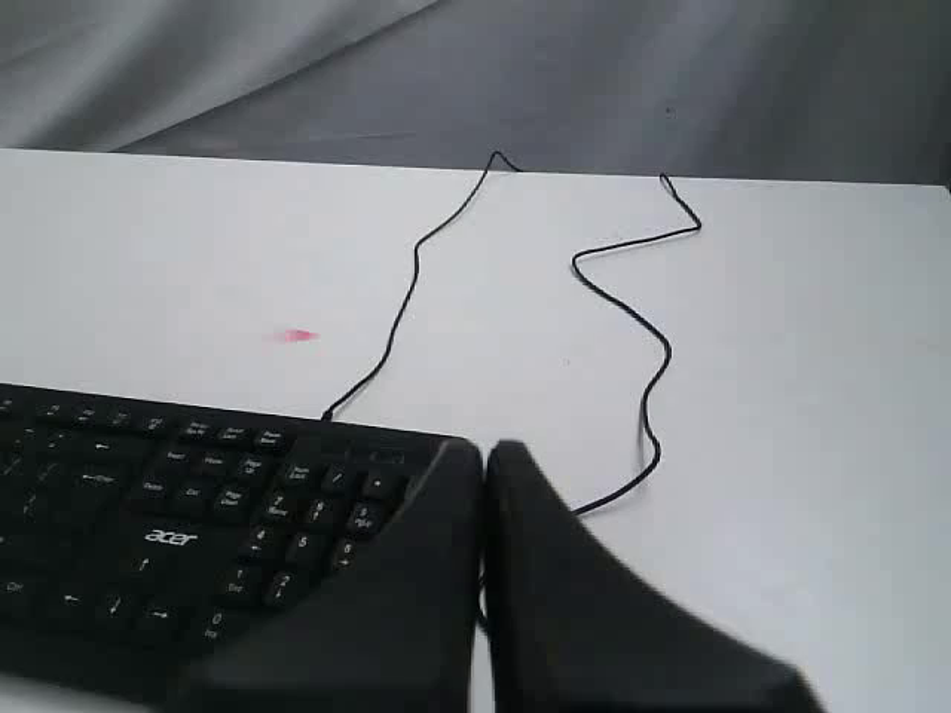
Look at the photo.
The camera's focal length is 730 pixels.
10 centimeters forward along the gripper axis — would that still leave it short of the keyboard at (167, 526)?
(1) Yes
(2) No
1
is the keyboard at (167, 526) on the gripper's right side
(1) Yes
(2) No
2
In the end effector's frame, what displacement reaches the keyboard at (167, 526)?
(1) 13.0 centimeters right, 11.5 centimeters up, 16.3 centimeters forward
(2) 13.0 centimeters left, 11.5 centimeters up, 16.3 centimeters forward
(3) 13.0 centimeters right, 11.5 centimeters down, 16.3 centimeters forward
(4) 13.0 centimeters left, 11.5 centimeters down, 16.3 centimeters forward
4
